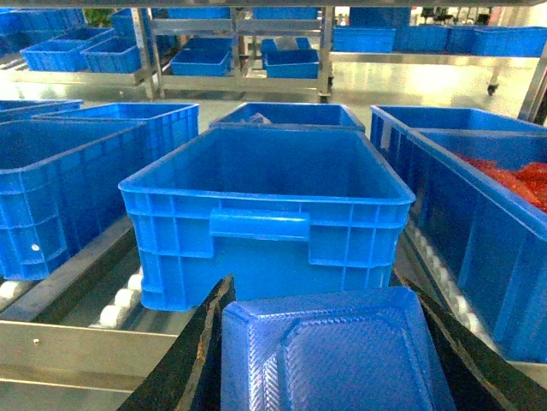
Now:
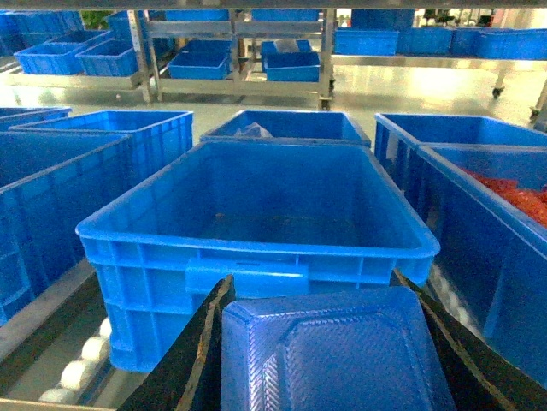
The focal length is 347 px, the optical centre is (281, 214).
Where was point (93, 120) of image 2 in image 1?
[105, 111]
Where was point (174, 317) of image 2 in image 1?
[198, 261]
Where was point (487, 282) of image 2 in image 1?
[462, 240]
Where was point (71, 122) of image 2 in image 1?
[85, 113]
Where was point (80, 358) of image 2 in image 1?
[114, 304]
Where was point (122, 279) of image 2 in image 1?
[156, 228]
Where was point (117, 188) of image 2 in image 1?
[134, 170]
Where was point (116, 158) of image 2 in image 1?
[133, 142]
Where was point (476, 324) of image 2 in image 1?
[453, 278]
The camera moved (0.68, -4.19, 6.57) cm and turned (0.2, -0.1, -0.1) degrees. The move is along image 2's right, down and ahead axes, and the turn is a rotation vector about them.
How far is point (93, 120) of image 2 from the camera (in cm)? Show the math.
In image 1: (105, 111)
Lens distortion: small
Without the rotation = (105, 111) rotated by (-0.2, 0.1, 0.1) degrees = (106, 112)
Shift in x = 106 - 93 = 13 px
Pixels from centre = 106 - 281 = -175 px
Depth = (focal length * move right - pixels from centre * move ahead) / shift = (347 * 0.68 - (-175) * 6.57) / 13 = (235.96 - (-1149.75)) / 13 = 1385.71 / 13 = 106.6 cm
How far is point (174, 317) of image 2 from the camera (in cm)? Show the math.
In image 1: (198, 261)
Lens distortion: small
Without the rotation = (198, 261) rotated by (-0.2, 0.1, 0.1) degrees = (199, 262)
Shift in y = 262 - 317 = -55 px
Pixels from centre = 262 - 214 = 48 px
Depth = (focal length * move down - pixels from centre * move ahead) / shift = (347 * (-4.19) - 48 * 6.57) / (-55) = (-1453.93 - 315.36) / (-55) = -1769.29 / (-55) = 32.2 cm
